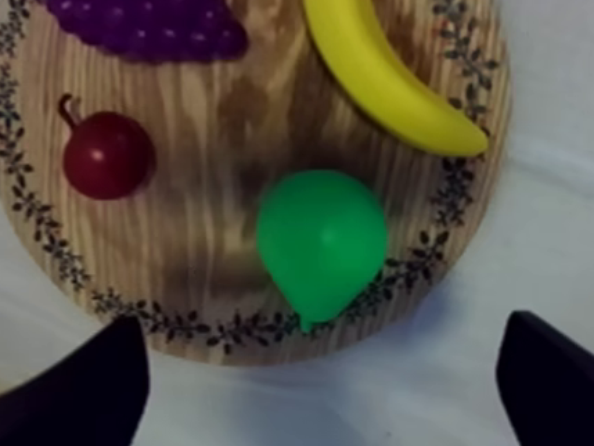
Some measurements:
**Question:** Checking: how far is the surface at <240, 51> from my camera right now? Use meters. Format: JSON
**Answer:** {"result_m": 0.287}

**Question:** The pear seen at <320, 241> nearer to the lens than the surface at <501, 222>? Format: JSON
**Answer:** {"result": true}

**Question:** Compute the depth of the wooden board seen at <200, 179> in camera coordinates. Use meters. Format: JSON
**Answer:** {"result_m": 0.323}

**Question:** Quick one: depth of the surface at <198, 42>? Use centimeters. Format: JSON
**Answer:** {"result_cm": 27.5}

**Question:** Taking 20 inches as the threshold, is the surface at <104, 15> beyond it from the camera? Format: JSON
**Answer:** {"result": false}

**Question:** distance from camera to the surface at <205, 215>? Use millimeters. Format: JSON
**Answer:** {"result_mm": 328}

